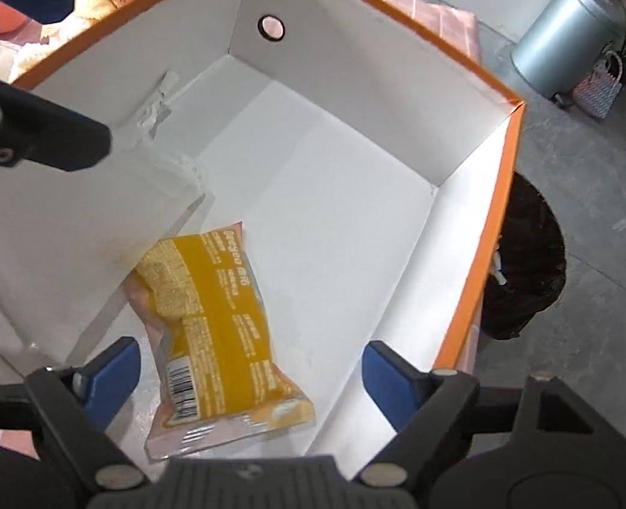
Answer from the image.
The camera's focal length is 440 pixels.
camera range to the point at <177, 6>:
23 centimeters
camera range to the point at <350, 271>:
30 centimeters
camera range to the point at <213, 377>:
21 centimeters
camera range to the point at <541, 32>:
120 centimeters
camera range to the point at <554, 158>:
121 centimeters
camera range to the point at <599, 271>:
109 centimeters
